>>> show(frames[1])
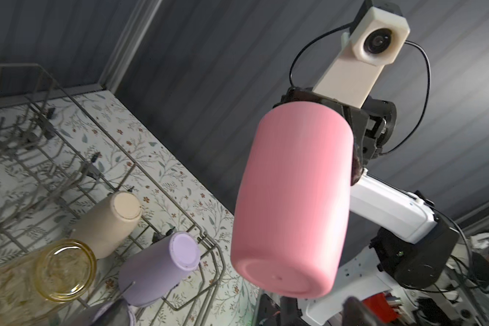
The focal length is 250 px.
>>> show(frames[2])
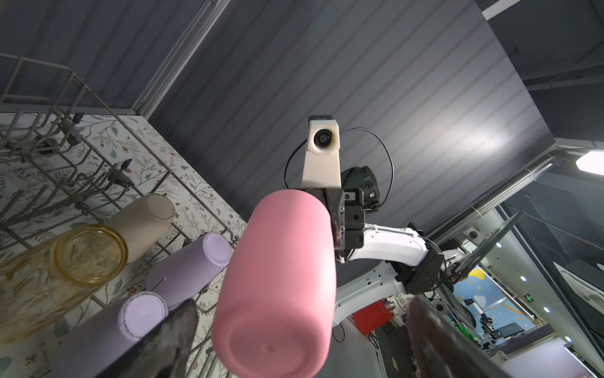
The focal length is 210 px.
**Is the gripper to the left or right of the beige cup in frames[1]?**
right

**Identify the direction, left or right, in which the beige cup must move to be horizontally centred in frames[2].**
right

